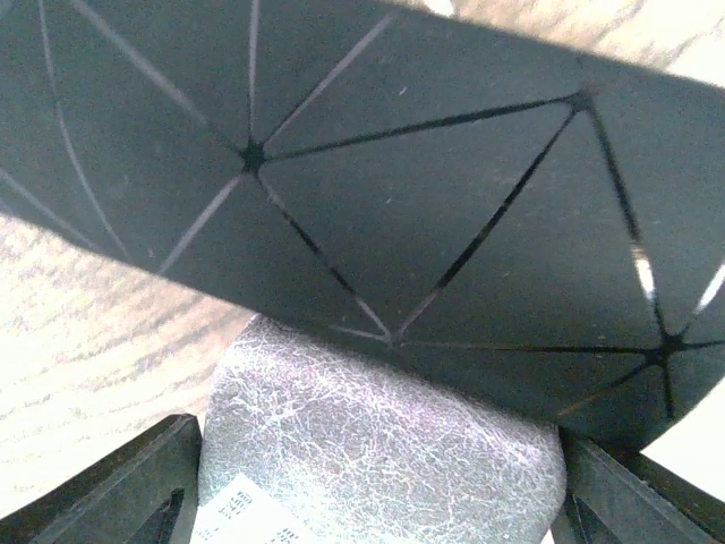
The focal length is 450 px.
1. Does point column 134, row 320 fall at a range of less than 230 millimetres from the camera? Answer in JSON.
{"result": true}
2. Compute the norm of the vector from point column 480, row 452 to point column 134, row 320. Give it in mm. Answer in JSON.
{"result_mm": 101}
3. So how far away from us is point column 496, row 151 in this picture, in mm? Answer in JSON.
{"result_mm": 54}
